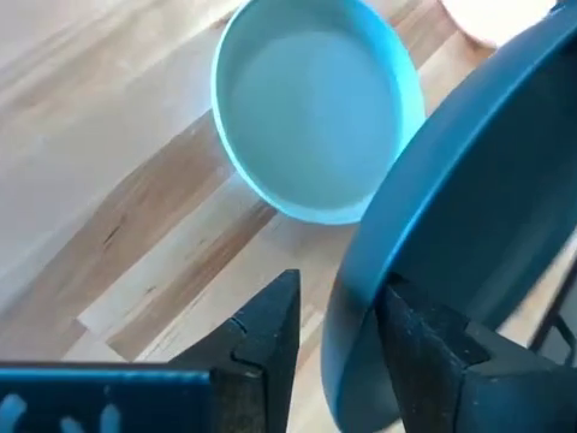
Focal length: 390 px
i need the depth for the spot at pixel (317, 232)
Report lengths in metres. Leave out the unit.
0.312
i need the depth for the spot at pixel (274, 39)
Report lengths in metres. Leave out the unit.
0.298
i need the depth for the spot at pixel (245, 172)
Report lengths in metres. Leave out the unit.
0.265
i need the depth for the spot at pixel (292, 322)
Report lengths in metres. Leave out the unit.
0.081
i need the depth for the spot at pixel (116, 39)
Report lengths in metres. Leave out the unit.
0.253
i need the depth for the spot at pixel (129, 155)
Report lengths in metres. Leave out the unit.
0.254
